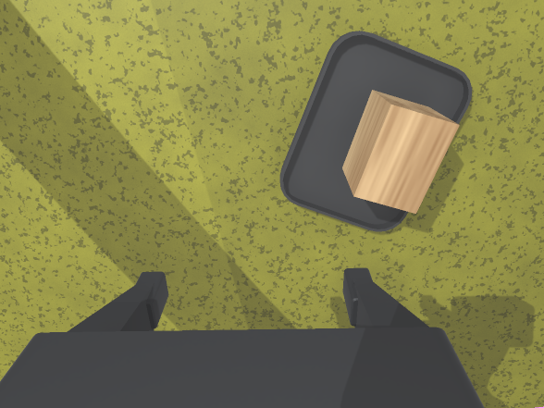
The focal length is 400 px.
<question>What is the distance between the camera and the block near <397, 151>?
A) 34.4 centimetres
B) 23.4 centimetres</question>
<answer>B)</answer>
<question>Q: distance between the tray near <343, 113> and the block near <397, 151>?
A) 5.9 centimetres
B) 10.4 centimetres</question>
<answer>A)</answer>
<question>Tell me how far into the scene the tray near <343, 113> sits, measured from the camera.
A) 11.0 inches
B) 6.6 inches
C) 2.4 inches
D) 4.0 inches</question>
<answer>A)</answer>
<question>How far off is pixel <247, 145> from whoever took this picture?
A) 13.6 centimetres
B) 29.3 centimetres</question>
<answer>B)</answer>
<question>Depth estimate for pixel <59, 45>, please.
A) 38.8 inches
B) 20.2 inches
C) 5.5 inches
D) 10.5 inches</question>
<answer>D)</answer>
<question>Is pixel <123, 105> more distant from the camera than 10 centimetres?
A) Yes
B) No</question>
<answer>A)</answer>
